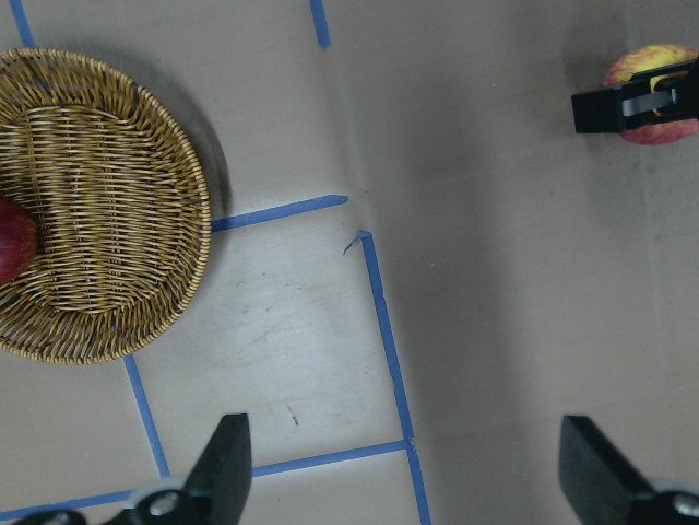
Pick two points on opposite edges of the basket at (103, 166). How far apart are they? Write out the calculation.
True span ≈ 23.0 cm
Opposite edges: (105, 63), (105, 361)
Span in the image = 361 − 63 = 298 px
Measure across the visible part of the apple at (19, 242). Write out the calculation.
True span ≈ 5.4 cm
Opposite edges: (19, 205), (19, 273)
Span in the image = 273 − 205 = 68 px
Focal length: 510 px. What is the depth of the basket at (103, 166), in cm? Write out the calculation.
Distance from the camera = focal length × true span / span in the image = 510 × 23.0 / 298 = 39.4 cm
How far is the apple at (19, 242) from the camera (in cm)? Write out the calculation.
Distance from the camera = focal length × true span / span in the image = 510 × 5.4 / 68 = 40.5 cm
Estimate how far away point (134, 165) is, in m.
0.411
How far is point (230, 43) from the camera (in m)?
0.400
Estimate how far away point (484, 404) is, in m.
0.457
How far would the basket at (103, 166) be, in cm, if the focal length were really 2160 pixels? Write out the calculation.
Distance from the camera = focal length × true span / span in the image = 2160 × 23.0 / 298 = 166.7 cm
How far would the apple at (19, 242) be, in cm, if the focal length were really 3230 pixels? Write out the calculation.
Distance from the camera = focal length × true span / span in the image = 3230 × 5.4 / 68 = 256.5 cm
